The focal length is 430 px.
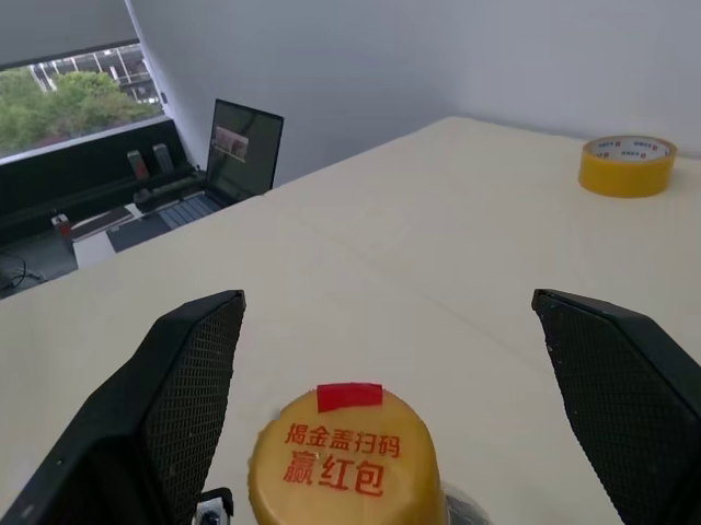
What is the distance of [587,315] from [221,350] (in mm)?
71

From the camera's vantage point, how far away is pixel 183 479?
0.221 feet

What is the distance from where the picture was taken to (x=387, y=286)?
386mm

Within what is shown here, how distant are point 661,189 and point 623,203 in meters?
0.048

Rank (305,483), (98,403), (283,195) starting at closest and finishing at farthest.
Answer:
(98,403), (305,483), (283,195)

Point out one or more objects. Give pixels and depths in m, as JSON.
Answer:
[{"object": "yellow cap", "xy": [348, 459], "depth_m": 0.087}]

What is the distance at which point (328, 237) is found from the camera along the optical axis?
1.570 feet

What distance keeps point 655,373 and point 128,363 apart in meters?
0.080

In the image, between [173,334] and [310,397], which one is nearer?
[173,334]

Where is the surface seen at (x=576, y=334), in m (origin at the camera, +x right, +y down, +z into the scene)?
(0.046, 0.014, 0.085)

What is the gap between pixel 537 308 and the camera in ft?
0.338

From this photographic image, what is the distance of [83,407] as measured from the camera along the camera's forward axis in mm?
60

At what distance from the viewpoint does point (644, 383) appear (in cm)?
6.6

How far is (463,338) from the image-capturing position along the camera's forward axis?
31.6cm

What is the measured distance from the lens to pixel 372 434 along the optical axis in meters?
0.092

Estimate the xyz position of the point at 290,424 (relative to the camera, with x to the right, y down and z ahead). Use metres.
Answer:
(-0.012, 0.037, 0.098)

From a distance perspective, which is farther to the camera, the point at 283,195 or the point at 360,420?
the point at 283,195
